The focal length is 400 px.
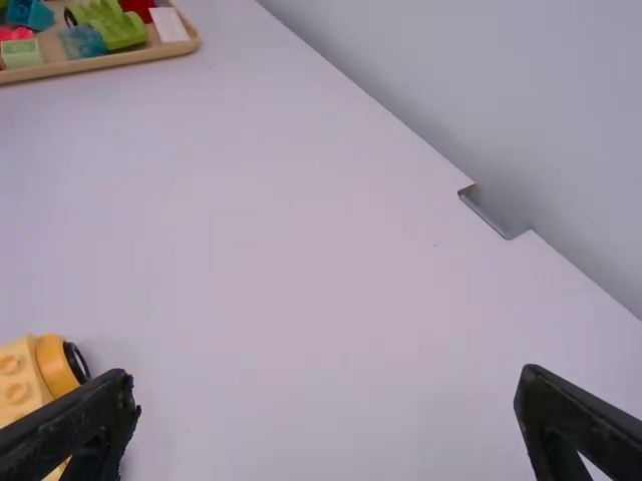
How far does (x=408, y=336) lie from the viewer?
10.38 inches

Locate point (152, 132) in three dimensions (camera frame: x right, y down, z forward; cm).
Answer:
(-16.1, -10.7, 37.3)

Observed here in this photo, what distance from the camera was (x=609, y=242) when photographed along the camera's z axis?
31.2cm

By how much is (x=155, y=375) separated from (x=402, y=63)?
1.276ft

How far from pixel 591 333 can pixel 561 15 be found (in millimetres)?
233

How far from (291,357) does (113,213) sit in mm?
181

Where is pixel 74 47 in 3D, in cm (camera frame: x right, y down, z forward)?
(-26.8, -21.5, 42.2)

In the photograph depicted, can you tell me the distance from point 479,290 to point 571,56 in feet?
0.61

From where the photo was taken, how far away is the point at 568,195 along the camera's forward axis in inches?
12.87

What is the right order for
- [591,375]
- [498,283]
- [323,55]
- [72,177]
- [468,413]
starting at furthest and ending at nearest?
[323,55], [72,177], [498,283], [591,375], [468,413]

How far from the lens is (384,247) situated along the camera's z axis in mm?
312

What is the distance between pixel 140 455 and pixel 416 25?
43.0 cm

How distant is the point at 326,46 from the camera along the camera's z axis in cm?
53.3

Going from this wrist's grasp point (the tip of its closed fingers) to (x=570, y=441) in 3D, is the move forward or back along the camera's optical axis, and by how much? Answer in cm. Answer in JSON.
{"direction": "back", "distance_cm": 2.1}

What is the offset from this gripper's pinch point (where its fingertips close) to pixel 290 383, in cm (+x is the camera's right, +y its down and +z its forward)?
(-2.0, 4.8, 14.0)

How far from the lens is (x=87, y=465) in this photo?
81 mm

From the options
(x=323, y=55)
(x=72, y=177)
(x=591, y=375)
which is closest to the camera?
(x=591, y=375)

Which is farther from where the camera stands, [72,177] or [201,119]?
[201,119]

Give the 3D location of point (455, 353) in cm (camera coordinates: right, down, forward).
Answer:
(8.8, 7.1, 25.9)

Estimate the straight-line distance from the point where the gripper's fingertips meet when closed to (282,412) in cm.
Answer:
14.5

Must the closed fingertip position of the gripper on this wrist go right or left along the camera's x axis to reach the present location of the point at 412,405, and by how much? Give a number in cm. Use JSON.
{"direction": "right", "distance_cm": 5.3}

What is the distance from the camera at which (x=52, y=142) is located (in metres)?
0.35

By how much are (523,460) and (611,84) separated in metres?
0.26

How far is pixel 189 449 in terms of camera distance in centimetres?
20.7

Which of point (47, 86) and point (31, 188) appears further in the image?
point (47, 86)

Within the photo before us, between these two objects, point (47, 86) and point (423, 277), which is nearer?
point (423, 277)

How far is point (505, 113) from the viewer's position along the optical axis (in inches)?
13.75
